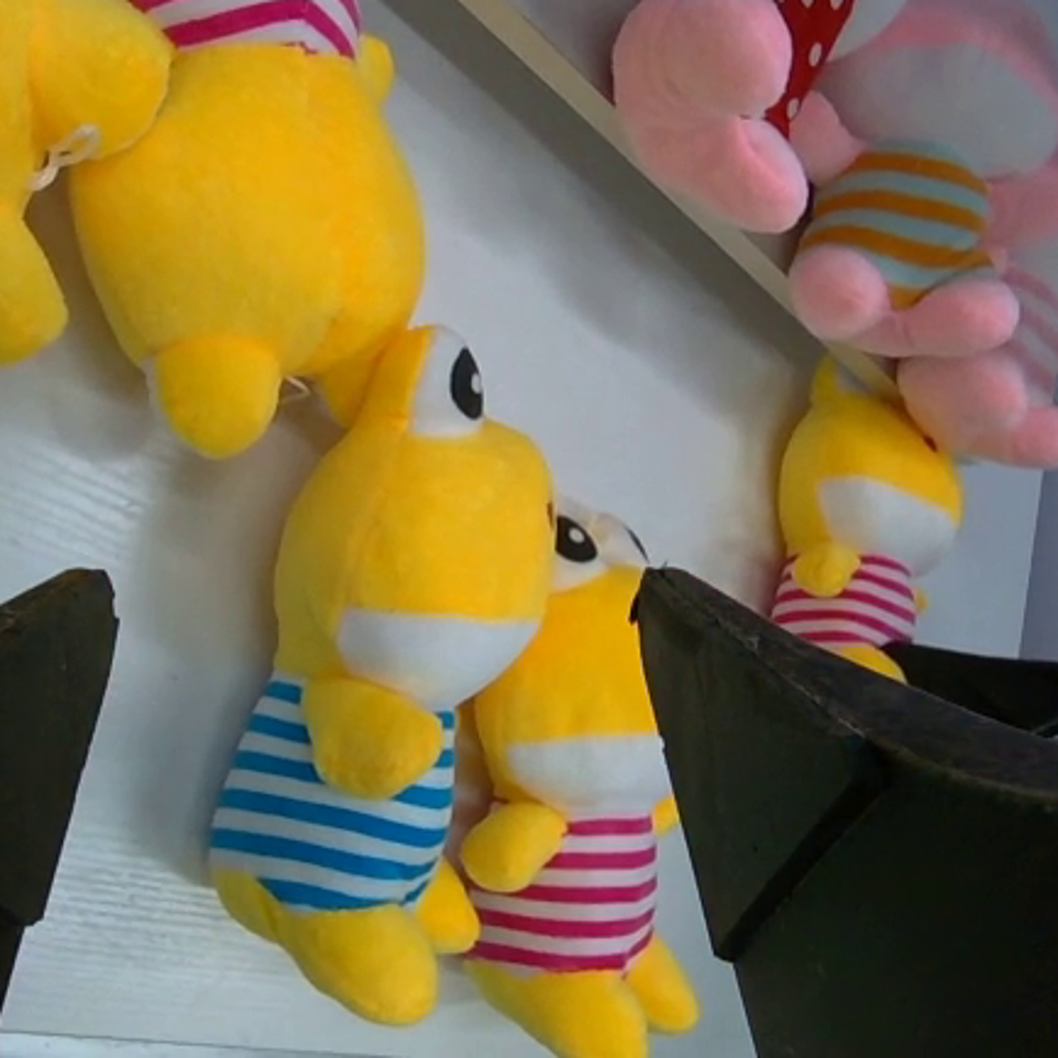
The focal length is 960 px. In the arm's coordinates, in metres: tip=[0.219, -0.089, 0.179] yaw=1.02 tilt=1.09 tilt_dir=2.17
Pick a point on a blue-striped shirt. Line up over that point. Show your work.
Blue-striped shirt: pixel (326, 849)
Going straight down, the gripper lands at: (32, 568)
Error right in the image ≈ 0.065 m
Error up in the image ≈ -0.081 m
Image right, in the arm's axes = (cos(yaw), sin(yaw)) = (cos(1.02), sin(1.02)) = (0.523, 0.852)
Image up, in the arm's axes = (-sin(yaw), cos(yaw)) = (-0.852, 0.523)
Move = error right × image right + error up × image up = 0.065 × (0.523, 0.852) + (-0.081) × (-0.852, 0.523) = (0.103, 0.013) m
Target = tip + move = (0.219, -0.089) + (0.103, 0.013) = (0.322, -0.076) m
Distance to move = √(0.103² + 0.013²) = 0.104 m
Lined up to begin with (within 0.02 m)? 0.104 ≥ 0.02, so no
